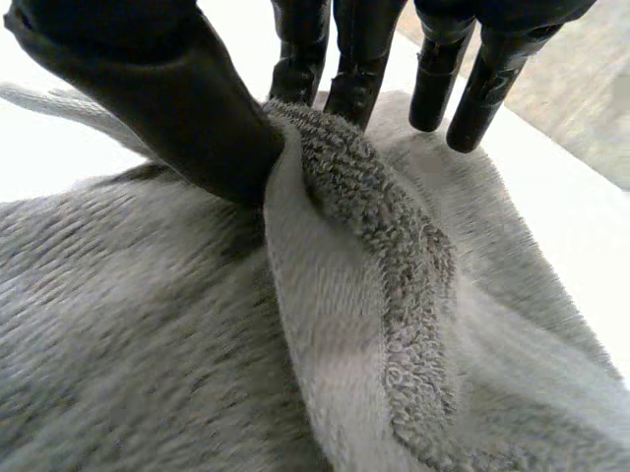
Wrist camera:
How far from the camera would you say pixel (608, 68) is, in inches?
approx. 21.5 in
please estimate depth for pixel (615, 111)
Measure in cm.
approx. 54.9 cm
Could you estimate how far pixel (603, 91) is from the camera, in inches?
approx. 21.8 in
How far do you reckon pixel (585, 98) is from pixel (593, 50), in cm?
approx. 6.6 cm
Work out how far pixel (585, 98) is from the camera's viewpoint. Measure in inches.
approx. 22.6 in
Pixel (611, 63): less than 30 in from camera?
yes
